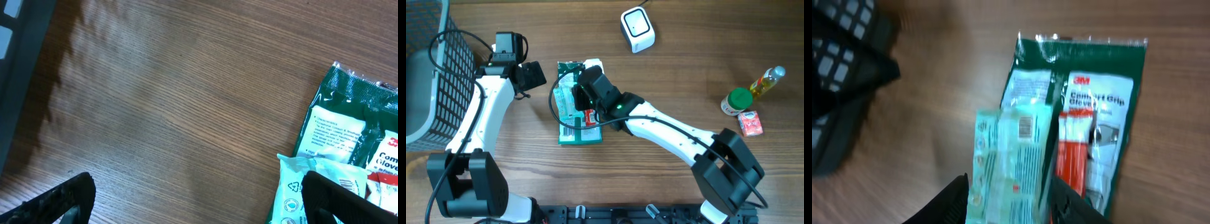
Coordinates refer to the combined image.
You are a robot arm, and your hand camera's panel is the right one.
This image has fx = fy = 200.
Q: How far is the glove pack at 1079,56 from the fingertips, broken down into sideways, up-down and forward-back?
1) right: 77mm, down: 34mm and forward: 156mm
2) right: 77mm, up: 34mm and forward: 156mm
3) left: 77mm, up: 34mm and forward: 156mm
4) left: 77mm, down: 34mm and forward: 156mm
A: 2
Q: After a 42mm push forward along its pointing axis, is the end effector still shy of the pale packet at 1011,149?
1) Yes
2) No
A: 1
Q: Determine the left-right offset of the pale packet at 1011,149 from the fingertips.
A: Right: 2mm
